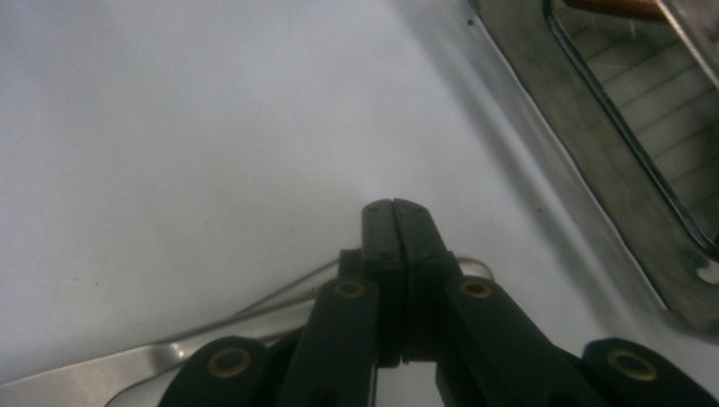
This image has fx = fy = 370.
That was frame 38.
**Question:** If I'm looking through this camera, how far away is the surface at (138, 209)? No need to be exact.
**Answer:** 137 millimetres

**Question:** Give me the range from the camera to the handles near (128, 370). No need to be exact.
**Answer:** 117 millimetres

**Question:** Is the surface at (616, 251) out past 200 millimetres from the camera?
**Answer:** No

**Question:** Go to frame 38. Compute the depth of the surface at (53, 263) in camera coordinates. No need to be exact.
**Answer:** 137 millimetres

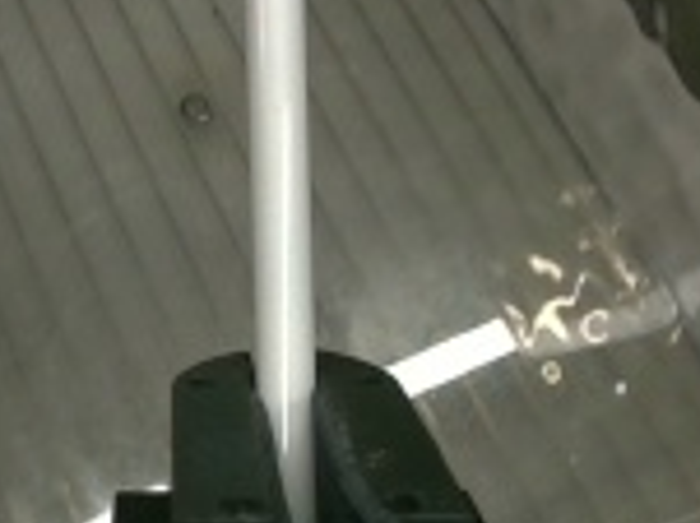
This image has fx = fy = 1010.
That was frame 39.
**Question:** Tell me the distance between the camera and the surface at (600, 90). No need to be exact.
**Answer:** 225 millimetres

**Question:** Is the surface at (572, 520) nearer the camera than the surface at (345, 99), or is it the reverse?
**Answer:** The surface at (572, 520)

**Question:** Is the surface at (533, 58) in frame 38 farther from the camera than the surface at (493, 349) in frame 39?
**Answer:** No

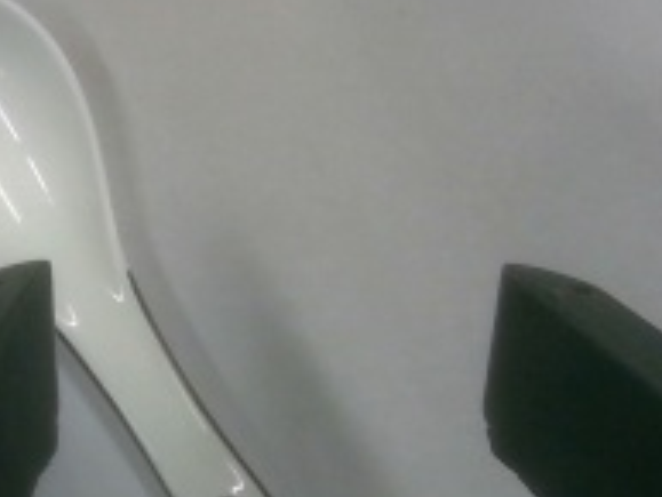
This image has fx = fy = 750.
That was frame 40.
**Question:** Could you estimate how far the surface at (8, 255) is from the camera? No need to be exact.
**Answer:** 135 millimetres

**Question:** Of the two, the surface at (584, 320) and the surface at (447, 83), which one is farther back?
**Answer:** The surface at (447, 83)

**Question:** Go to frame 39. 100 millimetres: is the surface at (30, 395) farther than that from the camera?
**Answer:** Yes

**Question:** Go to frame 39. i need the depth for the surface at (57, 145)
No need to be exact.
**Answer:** 216 millimetres

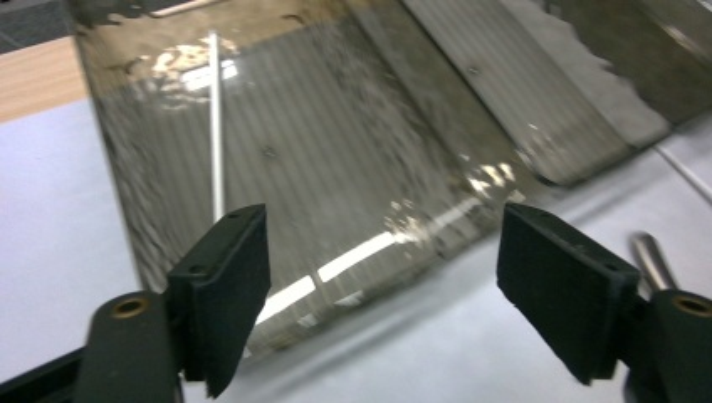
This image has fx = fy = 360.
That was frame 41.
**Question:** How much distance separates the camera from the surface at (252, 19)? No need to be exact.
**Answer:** 311 millimetres

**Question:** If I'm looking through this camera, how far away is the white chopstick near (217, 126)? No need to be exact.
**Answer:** 262 millimetres

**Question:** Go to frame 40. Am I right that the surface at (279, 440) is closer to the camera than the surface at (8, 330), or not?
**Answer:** No

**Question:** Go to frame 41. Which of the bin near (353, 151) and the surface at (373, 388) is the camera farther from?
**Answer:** The bin near (353, 151)

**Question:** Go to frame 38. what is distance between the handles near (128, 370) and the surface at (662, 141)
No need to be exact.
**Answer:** 194 millimetres

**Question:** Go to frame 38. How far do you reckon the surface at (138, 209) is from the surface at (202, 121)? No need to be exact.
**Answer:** 41 millimetres

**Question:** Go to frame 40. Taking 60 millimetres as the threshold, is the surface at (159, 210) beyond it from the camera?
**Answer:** Yes

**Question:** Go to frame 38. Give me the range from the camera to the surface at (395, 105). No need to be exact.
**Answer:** 135 millimetres

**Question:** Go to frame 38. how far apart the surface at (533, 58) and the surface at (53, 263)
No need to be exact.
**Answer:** 186 millimetres

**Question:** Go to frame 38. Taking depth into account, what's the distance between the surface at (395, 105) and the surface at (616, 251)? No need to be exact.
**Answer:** 92 millimetres

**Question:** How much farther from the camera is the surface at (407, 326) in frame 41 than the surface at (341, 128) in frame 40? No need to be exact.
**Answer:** 55 millimetres

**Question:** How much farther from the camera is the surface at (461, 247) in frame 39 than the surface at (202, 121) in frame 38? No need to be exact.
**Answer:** 82 millimetres

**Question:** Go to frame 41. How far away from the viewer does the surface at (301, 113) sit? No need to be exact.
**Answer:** 277 millimetres

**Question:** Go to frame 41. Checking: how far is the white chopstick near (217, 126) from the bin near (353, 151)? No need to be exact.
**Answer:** 100 millimetres

